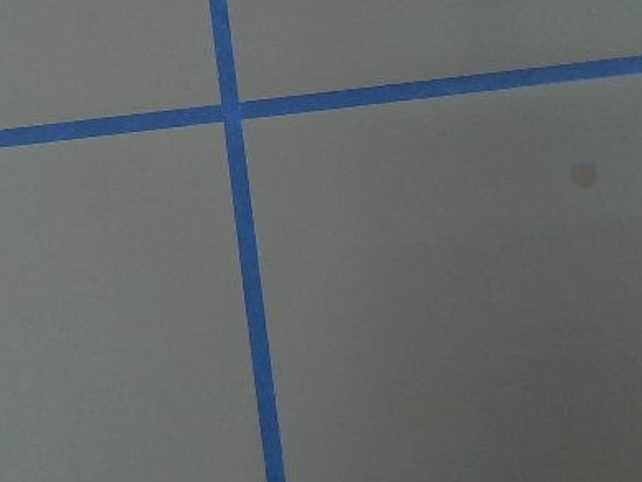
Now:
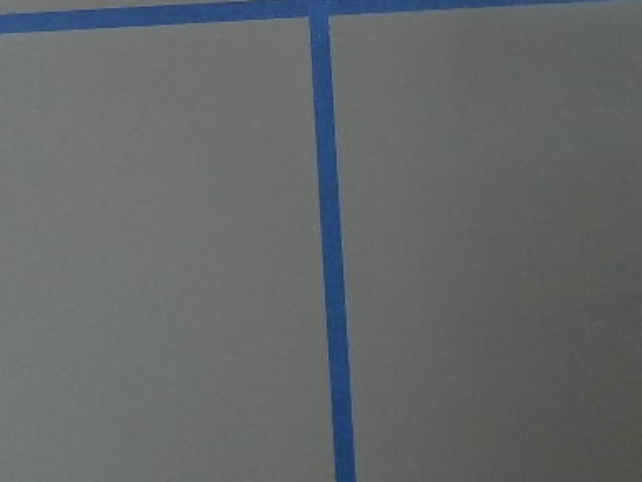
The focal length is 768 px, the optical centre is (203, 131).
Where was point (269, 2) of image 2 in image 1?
[187, 110]
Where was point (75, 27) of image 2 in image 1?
[10, 144]
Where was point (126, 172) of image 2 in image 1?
[64, 275]
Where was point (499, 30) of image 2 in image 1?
[396, 123]
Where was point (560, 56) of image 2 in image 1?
[453, 144]
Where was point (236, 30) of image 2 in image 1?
[158, 138]
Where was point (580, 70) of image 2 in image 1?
[472, 155]
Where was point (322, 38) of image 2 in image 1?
[237, 140]
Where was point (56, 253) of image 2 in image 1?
[3, 356]
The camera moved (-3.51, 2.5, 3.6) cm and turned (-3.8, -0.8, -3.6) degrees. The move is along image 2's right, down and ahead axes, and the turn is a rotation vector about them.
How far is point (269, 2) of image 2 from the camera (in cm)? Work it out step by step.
Same point in image 1: (187, 110)
Lens distortion: small
With the camera's turn undone = (187, 110) rotated by (3.8, 0.8, 3.6) degrees = (201, 58)
Disparity in x = 201 - 269 = -68 px
Pixels from centre = 201 - 203 = -2 px
Depth = (focal length · move right - pixels from centre · move ahead) / disparity = (768 · (-3.51) - (-2) · 3.6) / (-68) = (-2695.68 - (-7.2)) / (-68) = -2688.48 / (-68) = 39.5 cm
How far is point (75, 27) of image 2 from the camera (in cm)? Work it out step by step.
Same point in image 1: (10, 144)
Lens distortion: small
With the camera's turn undone = (10, 144) rotated by (3.8, 0.8, 3.6) degrees = (22, 81)
Disparity in y = 81 - 27 = 54 px
Pixels from centre = 81 - 131 = -50 px
Depth = (focal length · move down - pixels from centre · move ahead) / disparity = (768 · 2.5 - (-50) · 3.6) / 54 = (1920 - (-180)) / 54 = 2100 / 54 = 38.9 cm
